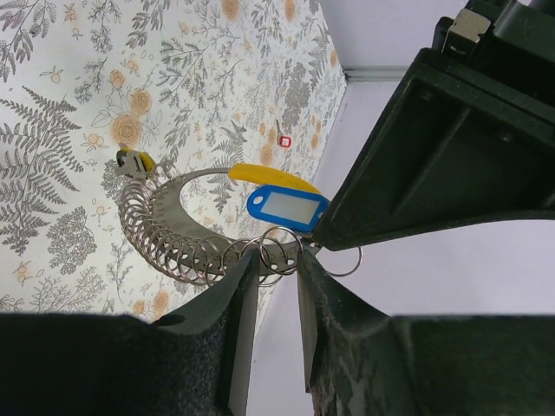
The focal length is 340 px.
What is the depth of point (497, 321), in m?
0.03
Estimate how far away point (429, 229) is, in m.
0.13
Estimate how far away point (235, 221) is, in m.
0.63
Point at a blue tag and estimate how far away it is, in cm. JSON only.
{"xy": [296, 210], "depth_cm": 16.5}
